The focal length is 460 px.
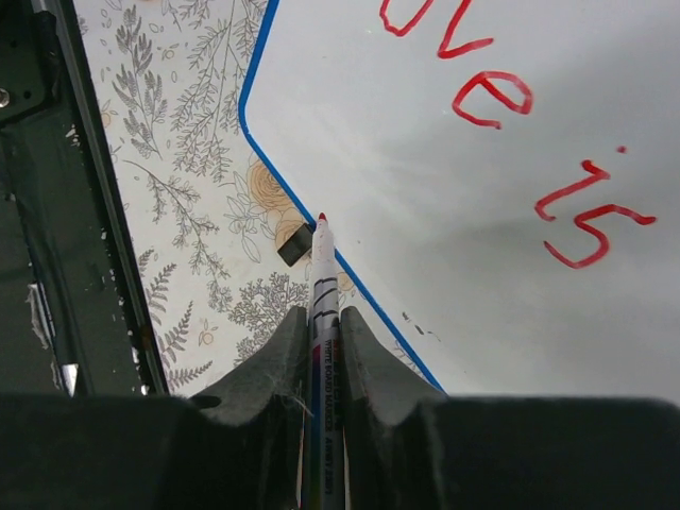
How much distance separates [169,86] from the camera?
1.049ft

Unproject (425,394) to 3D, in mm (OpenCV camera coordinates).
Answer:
(15, 24, 79)

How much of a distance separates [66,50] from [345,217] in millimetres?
256

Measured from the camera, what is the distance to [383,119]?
0.665ft

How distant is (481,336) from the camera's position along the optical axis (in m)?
0.222

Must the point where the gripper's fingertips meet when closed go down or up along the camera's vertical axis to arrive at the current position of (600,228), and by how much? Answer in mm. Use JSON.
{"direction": "up", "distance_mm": 29}

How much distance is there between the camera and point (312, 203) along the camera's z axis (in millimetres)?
270

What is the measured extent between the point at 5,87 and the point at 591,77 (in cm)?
38.2

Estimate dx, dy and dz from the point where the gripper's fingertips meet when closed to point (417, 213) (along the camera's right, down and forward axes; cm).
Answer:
(4.1, -4.0, 6.7)

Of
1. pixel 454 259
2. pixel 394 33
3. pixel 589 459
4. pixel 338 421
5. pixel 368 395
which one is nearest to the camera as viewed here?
pixel 589 459

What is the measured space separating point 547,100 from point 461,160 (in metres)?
0.041

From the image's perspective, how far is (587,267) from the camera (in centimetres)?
16.8

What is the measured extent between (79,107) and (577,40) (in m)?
0.328

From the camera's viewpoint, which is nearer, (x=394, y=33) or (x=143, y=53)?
(x=394, y=33)

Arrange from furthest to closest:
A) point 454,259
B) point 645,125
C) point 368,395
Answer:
1. point 454,259
2. point 645,125
3. point 368,395

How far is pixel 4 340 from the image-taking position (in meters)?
0.330

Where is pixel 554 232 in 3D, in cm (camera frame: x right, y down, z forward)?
(7.8, -0.8, 17.0)

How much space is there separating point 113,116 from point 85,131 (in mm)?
24

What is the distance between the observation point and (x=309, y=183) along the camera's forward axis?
0.262 m

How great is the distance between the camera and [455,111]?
176 millimetres

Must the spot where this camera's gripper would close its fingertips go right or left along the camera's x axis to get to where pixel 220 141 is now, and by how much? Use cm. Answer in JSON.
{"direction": "left", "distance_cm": 7.7}

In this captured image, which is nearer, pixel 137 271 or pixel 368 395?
pixel 368 395

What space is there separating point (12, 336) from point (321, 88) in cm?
29.3

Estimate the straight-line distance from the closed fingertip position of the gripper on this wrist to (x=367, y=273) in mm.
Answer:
117

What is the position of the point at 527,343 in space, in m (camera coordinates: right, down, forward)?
(0.082, 0.039, 0.204)

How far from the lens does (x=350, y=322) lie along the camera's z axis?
125 mm

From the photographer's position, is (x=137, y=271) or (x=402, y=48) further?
(x=137, y=271)
